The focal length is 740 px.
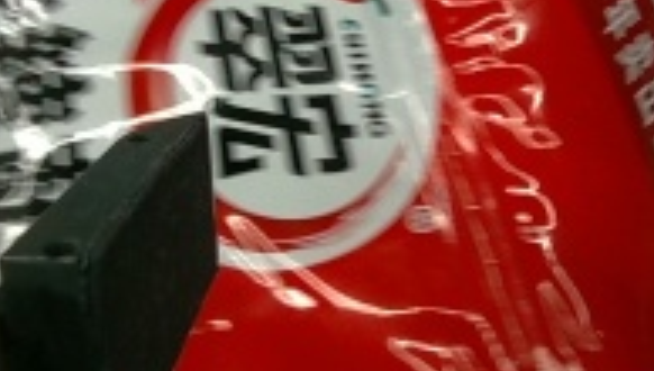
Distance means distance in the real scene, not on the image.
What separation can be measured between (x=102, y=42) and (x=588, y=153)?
0.337 ft

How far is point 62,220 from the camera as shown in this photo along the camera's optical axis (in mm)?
74

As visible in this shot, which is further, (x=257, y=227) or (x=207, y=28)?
(x=207, y=28)

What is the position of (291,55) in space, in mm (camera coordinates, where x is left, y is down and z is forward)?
(7, -27, 150)

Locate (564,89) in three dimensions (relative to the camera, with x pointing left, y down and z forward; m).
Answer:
(-0.043, -0.017, 0.128)

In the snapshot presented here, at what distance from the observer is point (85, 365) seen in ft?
0.233

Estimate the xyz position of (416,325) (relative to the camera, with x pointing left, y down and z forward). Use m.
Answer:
(-0.015, 0.022, 0.120)

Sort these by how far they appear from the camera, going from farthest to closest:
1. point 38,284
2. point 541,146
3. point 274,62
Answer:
1. point 274,62
2. point 541,146
3. point 38,284

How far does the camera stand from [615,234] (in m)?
0.116

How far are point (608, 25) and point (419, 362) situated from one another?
2.70 inches

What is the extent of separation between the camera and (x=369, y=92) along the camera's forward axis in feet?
0.463

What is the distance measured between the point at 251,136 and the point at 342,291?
36 mm

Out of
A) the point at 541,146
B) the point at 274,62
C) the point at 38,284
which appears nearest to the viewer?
the point at 38,284

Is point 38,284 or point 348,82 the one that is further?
point 348,82

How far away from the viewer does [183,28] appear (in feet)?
0.518

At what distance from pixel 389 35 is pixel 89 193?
82mm

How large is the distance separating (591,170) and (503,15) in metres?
0.037

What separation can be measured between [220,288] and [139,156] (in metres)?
0.048

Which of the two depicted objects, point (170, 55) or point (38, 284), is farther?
point (170, 55)

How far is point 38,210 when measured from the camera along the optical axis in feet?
0.473

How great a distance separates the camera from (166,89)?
15.2 cm

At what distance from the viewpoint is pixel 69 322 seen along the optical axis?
0.227 feet

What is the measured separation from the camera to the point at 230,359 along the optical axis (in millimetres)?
125
